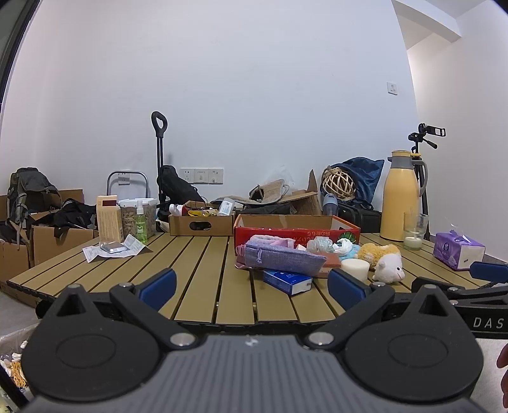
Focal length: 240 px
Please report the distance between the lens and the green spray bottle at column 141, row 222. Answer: 0.669m
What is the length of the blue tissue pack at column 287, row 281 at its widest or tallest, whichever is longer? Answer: 0.087m
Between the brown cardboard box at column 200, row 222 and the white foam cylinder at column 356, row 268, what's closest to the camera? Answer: the white foam cylinder
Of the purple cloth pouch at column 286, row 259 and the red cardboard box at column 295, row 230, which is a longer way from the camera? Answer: the red cardboard box
